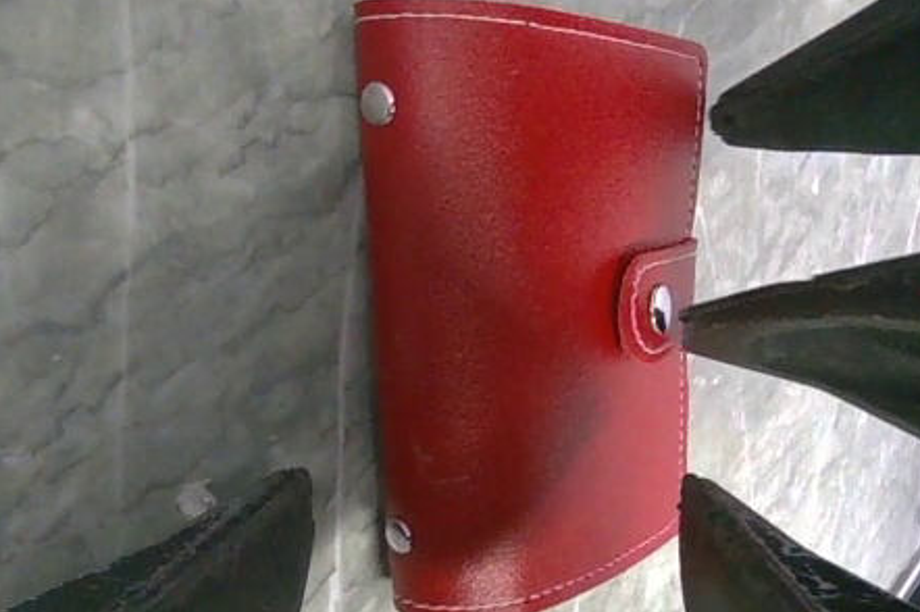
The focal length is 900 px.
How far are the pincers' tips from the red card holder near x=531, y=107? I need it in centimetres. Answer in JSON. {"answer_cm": 6.3}
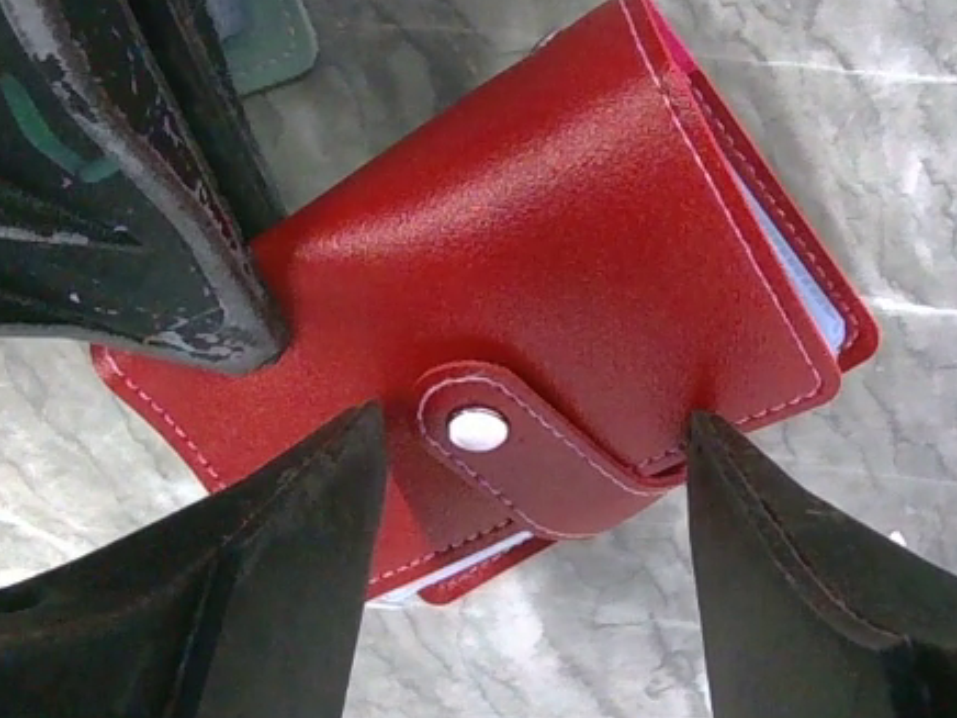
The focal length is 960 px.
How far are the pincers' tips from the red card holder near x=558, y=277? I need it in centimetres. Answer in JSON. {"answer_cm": 2.6}
